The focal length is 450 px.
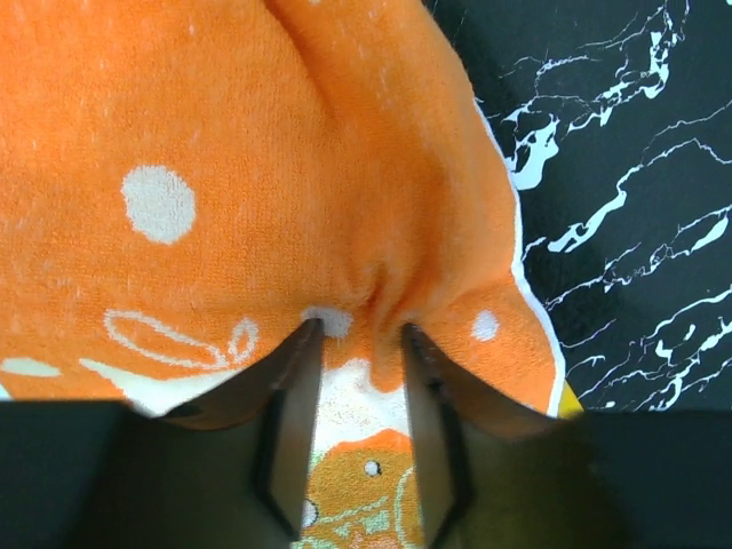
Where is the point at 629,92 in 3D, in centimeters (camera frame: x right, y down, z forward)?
(13.7, -9.8, 23.0)

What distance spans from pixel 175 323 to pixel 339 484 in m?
0.114

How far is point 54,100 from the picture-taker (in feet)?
0.434

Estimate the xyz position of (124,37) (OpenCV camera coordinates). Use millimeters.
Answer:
(-72, -72, 131)

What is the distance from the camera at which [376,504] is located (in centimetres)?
21.1

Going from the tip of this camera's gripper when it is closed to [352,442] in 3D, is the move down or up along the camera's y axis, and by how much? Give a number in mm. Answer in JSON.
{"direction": "down", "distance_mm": 53}

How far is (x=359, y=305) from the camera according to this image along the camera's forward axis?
154mm

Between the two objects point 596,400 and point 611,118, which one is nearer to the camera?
point 611,118

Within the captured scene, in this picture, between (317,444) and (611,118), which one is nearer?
(317,444)

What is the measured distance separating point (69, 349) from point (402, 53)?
0.144 meters

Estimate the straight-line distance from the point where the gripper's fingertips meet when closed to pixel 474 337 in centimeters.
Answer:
3.9

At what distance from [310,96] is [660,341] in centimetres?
26.8

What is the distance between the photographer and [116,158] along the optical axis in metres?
0.136

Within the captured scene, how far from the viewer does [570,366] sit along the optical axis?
277 millimetres

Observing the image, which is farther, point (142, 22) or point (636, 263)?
point (636, 263)

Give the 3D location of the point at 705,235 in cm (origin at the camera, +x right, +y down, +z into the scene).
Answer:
(20.2, -2.6, 26.4)

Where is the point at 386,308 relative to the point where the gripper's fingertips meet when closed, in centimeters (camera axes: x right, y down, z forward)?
(0.8, -0.9, 0.4)

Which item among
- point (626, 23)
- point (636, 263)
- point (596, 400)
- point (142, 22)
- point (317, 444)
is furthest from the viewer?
point (596, 400)

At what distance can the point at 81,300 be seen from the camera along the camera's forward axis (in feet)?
0.463

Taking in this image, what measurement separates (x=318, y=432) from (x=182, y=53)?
15.0cm

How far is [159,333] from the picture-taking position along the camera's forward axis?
0.485ft

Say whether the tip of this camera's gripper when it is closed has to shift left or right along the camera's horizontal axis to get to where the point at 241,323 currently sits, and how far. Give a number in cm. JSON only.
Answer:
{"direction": "left", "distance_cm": 4.0}

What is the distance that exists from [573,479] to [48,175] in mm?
158

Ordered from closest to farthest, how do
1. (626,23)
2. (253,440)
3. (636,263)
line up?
(253,440), (626,23), (636,263)

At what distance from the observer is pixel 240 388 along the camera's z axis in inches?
3.47

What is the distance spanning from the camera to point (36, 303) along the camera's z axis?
14.1 centimetres
